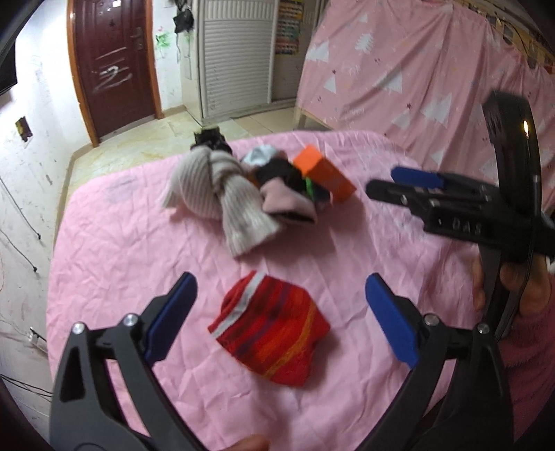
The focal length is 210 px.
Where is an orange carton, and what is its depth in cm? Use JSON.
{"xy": [315, 166], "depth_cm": 17.5}
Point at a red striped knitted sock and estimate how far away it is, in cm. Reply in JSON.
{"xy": [270, 324], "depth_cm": 13.2}
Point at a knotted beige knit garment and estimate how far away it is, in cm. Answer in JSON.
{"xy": [207, 180], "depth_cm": 17.3}
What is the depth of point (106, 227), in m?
0.183
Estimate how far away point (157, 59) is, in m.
1.432
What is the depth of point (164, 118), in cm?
192.4
